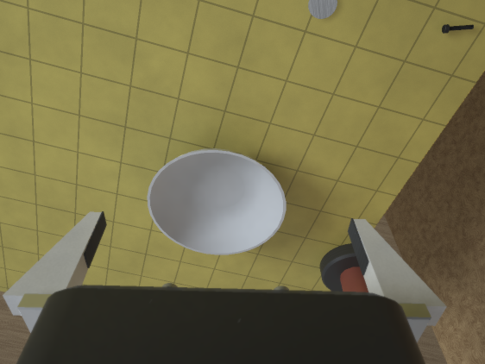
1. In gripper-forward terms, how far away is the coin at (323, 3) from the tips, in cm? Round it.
23 cm ahead.
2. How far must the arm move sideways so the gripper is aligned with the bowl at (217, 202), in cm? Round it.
Approximately 2 cm left.
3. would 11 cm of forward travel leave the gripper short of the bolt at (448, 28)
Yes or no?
Yes.
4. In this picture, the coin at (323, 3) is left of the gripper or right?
That's right.
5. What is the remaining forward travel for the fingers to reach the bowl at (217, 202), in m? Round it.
Around 0.23 m forward.
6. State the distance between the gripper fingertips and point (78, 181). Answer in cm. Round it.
Looks like 35 cm.
